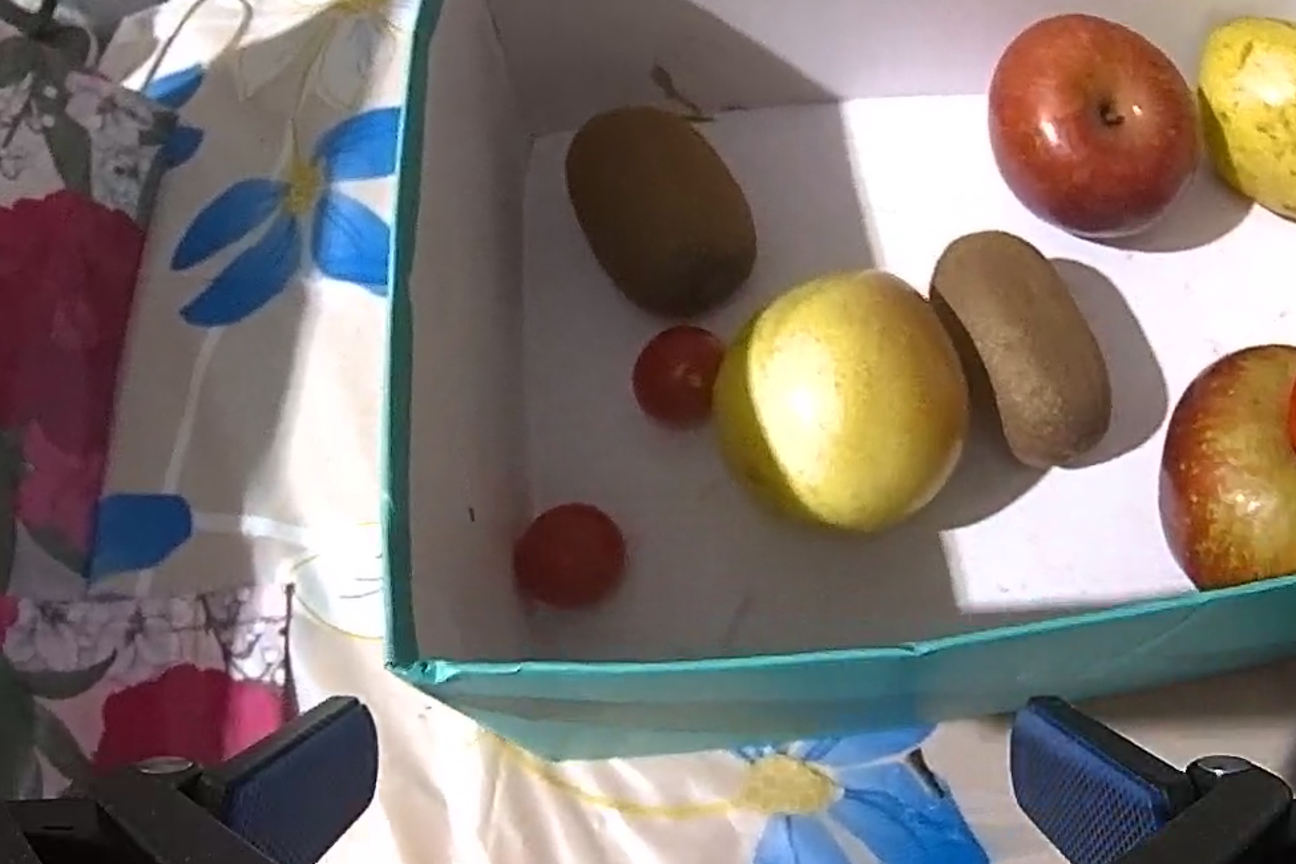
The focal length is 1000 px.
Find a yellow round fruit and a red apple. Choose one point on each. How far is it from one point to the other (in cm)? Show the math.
Yellow round fruit: at (838, 394), depth: about 21.8 cm
Red apple: at (1089, 110), depth: about 25.1 cm
Gap across the image: about 11.6 cm
Depth gap = 25.1 - 21.8 = 3.3 cm
Distance = sqrt(gap across the image^2 + depth gap^2) = sqrt(11.6^2 + 3.3^2) = 12.1 cm
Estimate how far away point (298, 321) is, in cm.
30.1
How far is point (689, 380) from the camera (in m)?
0.257
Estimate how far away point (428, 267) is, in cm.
19.1
